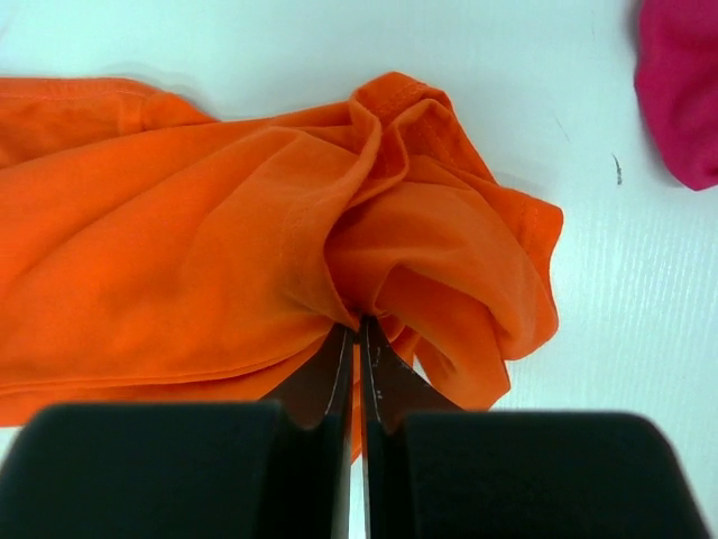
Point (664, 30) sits 19.0 cm from the camera.
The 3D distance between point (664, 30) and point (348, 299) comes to 18.3 cm.
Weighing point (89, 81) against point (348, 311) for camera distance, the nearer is point (348, 311).
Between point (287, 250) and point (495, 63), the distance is 13.6 cm.
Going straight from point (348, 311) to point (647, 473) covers 12.5 cm.
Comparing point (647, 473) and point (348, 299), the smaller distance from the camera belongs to point (647, 473).
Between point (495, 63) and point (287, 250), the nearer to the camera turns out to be point (287, 250).
